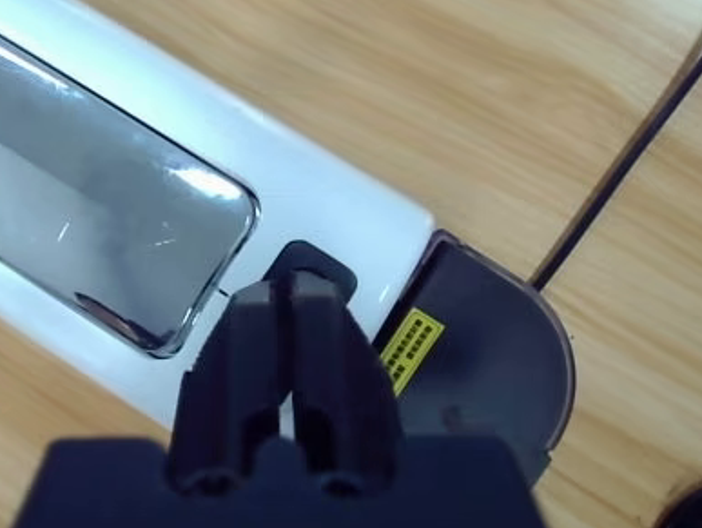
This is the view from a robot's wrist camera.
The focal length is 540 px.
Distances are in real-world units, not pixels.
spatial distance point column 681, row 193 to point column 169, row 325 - 13.4 in.
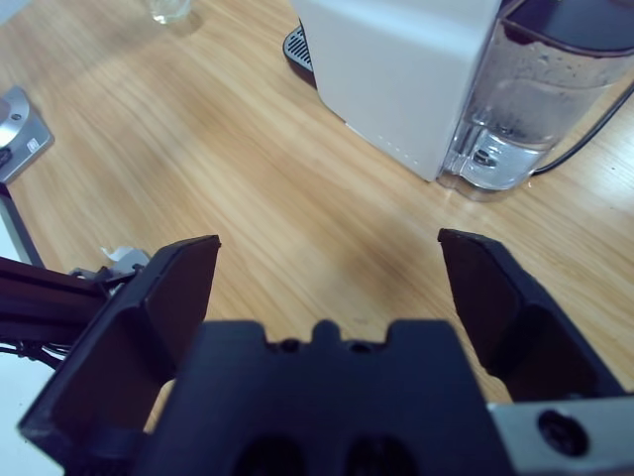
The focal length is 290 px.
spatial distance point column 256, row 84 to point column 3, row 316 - 14.1 in.
